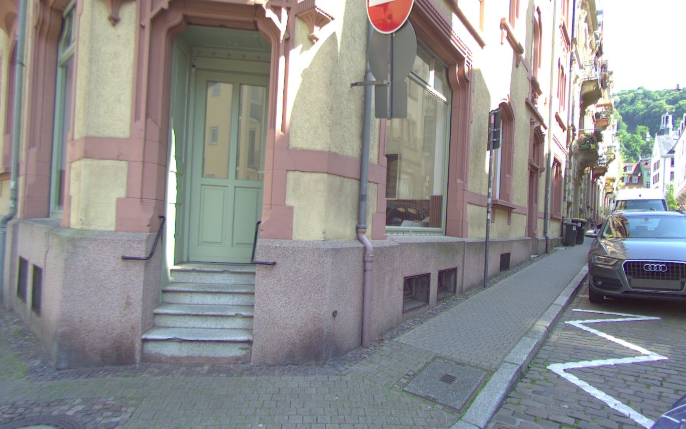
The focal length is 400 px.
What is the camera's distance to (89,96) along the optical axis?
3.72 metres

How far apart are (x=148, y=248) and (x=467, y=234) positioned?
528 cm

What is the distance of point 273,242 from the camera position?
3.74m

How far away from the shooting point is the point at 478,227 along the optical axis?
7756 mm

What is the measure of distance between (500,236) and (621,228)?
7.78 feet

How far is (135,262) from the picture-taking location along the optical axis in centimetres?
362

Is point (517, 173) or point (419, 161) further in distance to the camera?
point (517, 173)

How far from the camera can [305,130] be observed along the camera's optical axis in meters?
3.92

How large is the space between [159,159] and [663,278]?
6976 millimetres

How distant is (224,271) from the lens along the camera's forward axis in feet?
14.4

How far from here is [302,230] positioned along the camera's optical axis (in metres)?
3.91

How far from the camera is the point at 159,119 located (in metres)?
3.90

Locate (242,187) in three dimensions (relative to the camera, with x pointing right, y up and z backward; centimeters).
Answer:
(-120, 31, -485)

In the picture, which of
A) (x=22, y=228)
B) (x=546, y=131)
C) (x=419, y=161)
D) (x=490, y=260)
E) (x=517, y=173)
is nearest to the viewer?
(x=22, y=228)

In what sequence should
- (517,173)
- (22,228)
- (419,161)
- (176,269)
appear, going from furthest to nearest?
(517,173) > (419,161) > (22,228) > (176,269)

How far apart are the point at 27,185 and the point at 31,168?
24 cm

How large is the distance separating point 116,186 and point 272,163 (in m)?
1.43

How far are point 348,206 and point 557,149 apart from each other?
45.9 feet

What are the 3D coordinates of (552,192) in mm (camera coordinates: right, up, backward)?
(8460, 861, -16140)

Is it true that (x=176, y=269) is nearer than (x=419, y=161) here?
Yes

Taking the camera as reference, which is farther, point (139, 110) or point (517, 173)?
point (517, 173)

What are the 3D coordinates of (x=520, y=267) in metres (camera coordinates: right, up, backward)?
(4.33, -1.25, -9.76)

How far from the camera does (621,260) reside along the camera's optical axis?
6.24 metres
